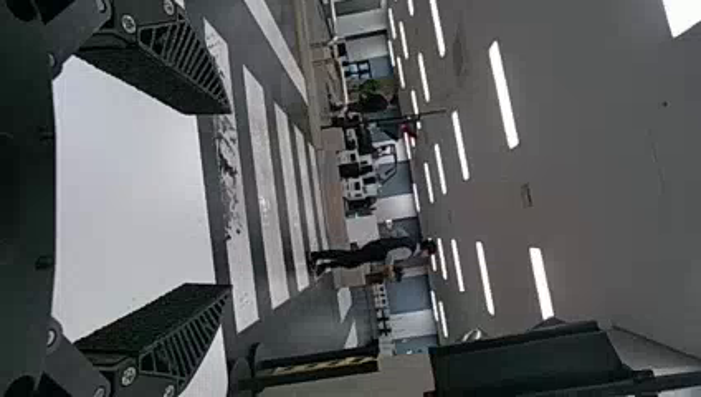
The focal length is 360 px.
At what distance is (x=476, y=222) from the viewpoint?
6.368 m

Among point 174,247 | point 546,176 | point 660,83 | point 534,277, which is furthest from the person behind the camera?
point 534,277

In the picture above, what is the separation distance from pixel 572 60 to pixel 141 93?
3.135 metres

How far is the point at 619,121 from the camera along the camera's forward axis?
2363 millimetres

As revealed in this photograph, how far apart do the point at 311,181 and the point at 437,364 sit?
4631mm

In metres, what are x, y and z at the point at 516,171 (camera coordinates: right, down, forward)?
(1.883, -0.302, 4.203)

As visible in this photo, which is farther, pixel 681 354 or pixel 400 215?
pixel 400 215

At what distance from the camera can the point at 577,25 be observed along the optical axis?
2.639m

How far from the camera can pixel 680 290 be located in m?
2.085

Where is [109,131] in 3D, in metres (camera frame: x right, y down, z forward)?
(-0.307, -0.082, 0.444)

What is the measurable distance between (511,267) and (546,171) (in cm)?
186.8

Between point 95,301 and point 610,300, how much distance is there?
3.334 metres

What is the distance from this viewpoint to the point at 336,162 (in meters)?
8.373

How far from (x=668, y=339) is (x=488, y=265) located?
3.834 metres

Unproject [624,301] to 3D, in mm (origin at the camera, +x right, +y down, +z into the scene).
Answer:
(1959, 768, 2602)

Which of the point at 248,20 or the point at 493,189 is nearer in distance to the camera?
the point at 248,20

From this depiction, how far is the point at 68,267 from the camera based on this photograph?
14.06 inches

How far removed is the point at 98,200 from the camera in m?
0.408

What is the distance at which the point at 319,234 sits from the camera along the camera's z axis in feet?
19.074

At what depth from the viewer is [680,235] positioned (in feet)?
6.608

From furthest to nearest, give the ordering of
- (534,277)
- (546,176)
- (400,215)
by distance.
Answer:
1. (400,215)
2. (534,277)
3. (546,176)

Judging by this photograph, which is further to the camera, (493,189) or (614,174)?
(493,189)

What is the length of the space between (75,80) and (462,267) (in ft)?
27.504
